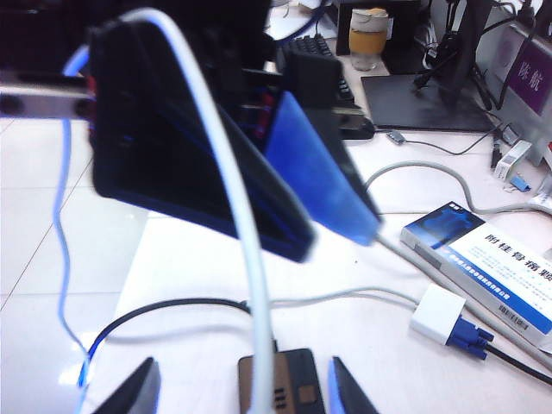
[request] Would you say the white adapter is left or right of the gripper?
[reply] right
[request] Would you say the book is left or right of the gripper?
[reply] right
[request] Given the gripper's current pointing direction, how far ahead of the fingertips is the white adapter (centimeters)? Digits only.
[reply] 23.7
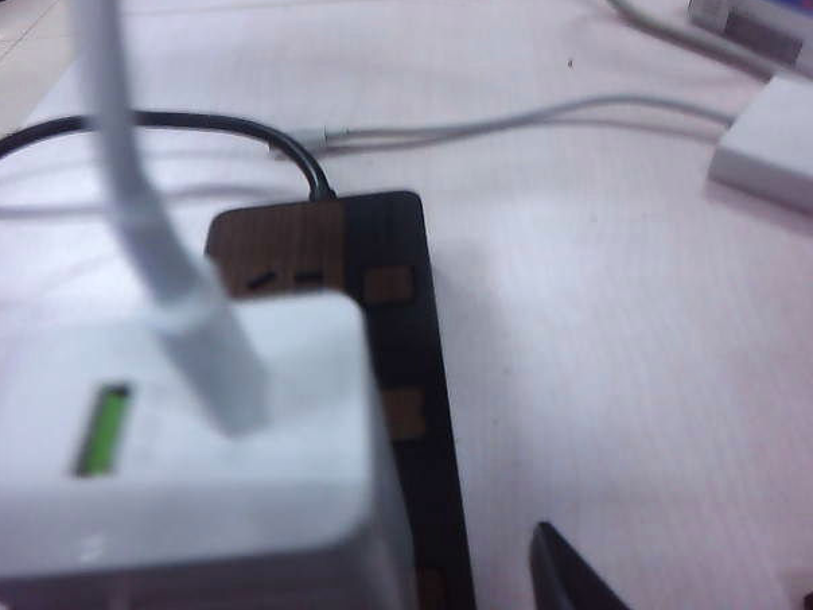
[request] Would you say the charger at (182, 463) is left or right of the gripper?
[reply] left
